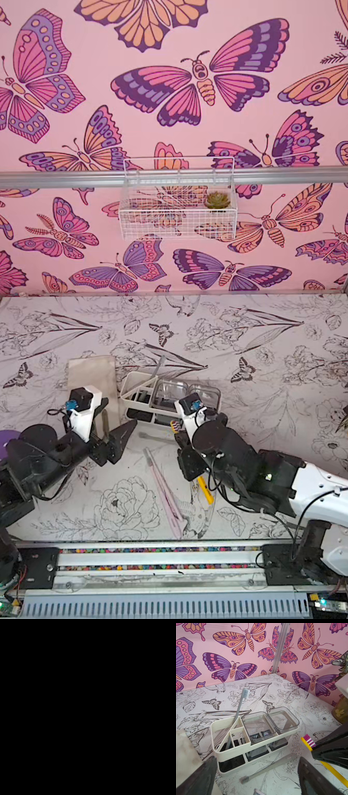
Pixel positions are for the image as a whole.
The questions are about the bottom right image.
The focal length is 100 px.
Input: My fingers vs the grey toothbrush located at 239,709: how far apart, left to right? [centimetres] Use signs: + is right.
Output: -4.4
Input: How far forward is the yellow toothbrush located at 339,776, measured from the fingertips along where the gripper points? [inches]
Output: 0.9
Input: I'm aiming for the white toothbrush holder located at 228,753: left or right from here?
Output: left
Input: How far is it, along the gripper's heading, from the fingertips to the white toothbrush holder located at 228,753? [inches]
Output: 2.6
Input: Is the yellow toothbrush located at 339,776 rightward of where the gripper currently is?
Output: Yes
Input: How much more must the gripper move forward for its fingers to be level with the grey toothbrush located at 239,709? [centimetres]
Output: 14.4
